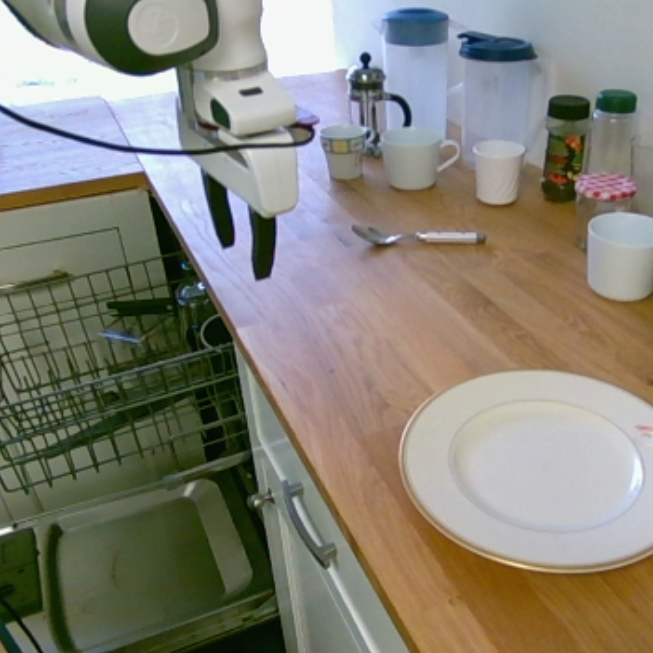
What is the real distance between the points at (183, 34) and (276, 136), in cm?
11.5
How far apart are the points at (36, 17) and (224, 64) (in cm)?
15.4
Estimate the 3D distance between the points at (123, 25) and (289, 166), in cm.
17.8
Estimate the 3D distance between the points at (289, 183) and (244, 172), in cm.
4.6
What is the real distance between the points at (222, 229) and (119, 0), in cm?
30.3
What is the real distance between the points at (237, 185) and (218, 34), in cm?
14.5
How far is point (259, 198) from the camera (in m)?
0.67
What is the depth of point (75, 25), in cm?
56.5
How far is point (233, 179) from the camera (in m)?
0.71
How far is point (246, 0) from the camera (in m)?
0.63
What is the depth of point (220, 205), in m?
0.80
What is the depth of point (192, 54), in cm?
60.2
